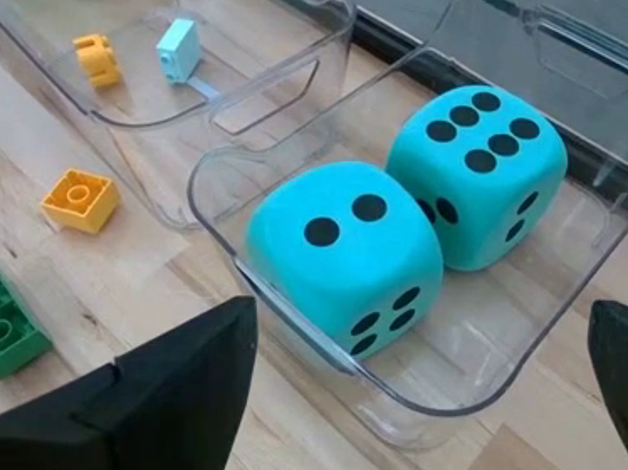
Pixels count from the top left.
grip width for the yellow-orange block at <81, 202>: 0.04 metres
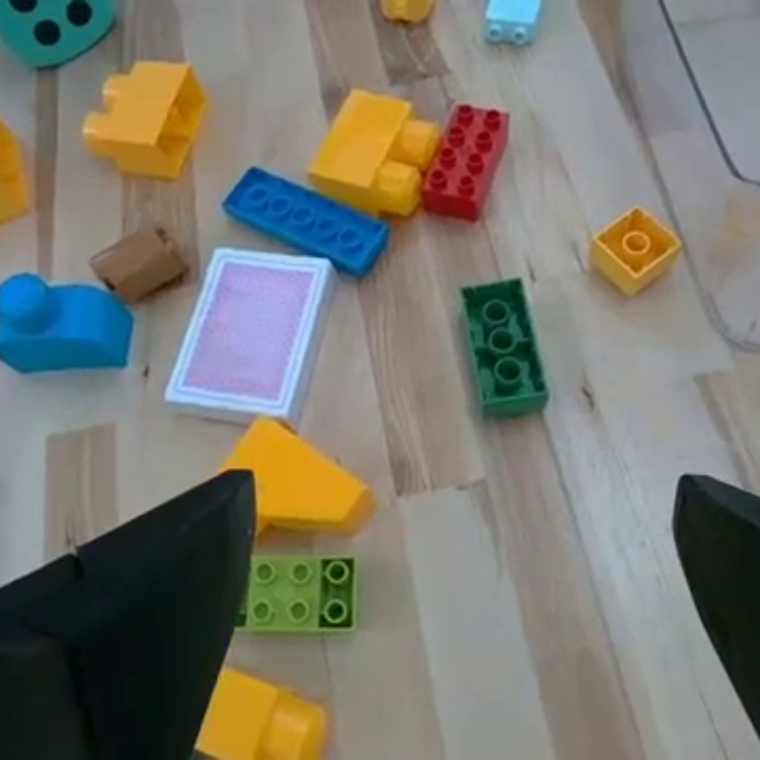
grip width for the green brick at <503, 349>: 0.03 metres
